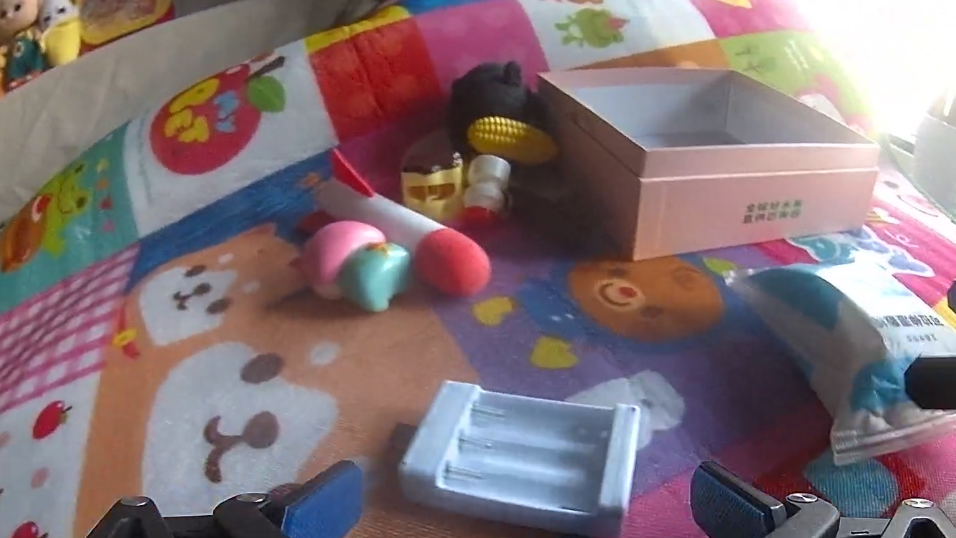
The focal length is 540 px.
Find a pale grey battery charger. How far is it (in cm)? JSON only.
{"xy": [524, 466], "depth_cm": 17.8}
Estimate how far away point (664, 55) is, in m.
0.48
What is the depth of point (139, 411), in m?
0.22
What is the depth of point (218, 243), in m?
0.36
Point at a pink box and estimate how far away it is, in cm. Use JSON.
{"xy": [724, 180], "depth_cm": 28.3}
